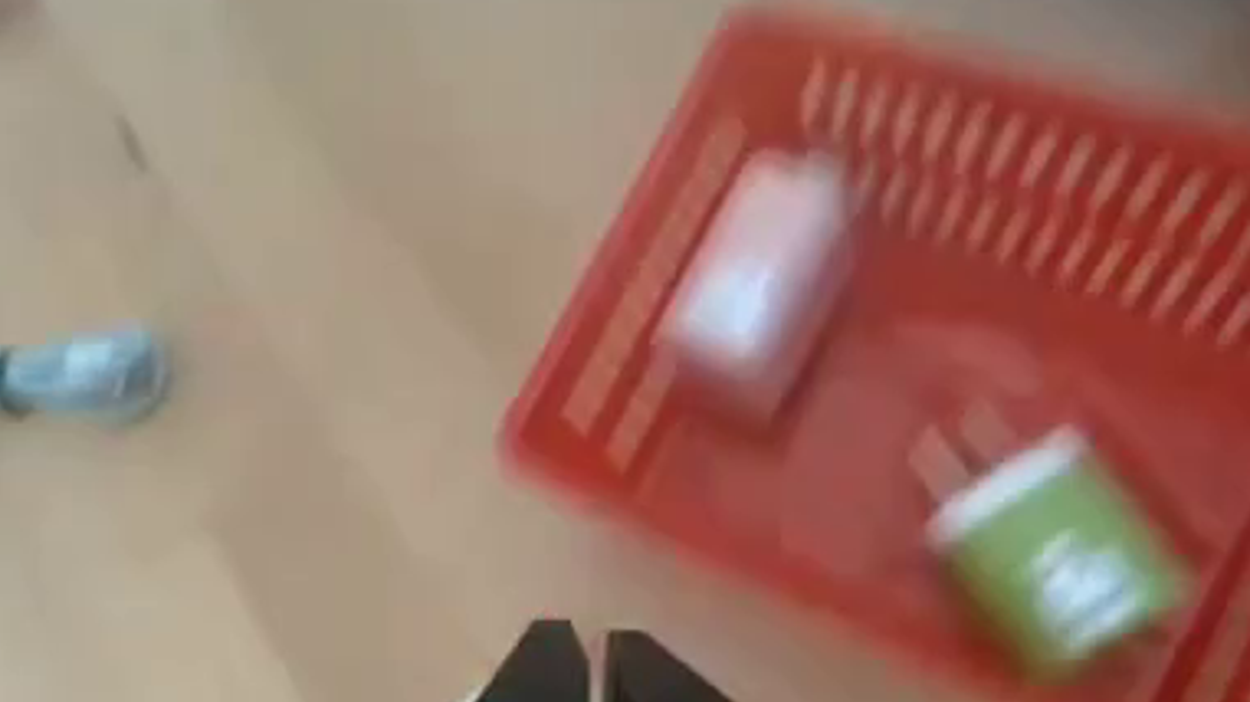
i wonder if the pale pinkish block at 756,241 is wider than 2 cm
Yes
